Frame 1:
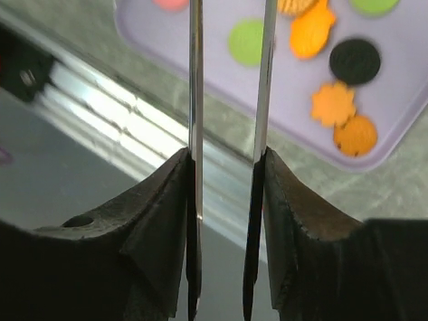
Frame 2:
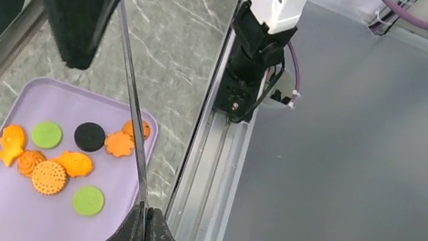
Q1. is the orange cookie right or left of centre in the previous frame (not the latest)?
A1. right

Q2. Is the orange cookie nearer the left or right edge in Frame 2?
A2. left

